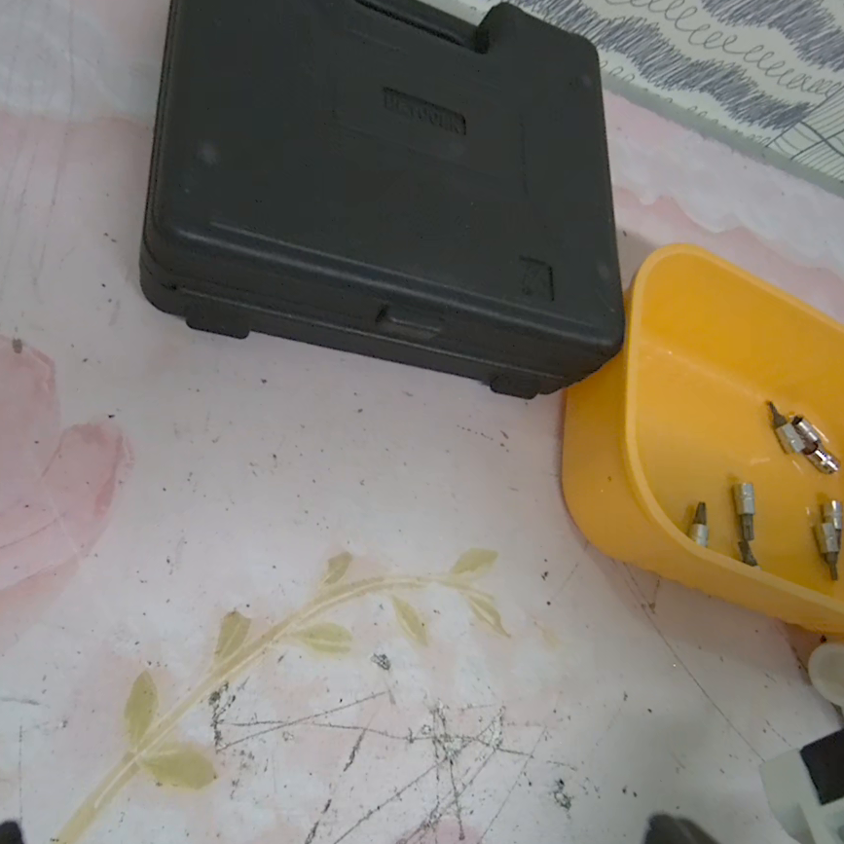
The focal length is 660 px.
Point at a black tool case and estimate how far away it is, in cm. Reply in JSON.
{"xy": [381, 195], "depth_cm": 28.4}
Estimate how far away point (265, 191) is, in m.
0.264
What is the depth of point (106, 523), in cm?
27.4
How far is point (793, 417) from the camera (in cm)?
43.5
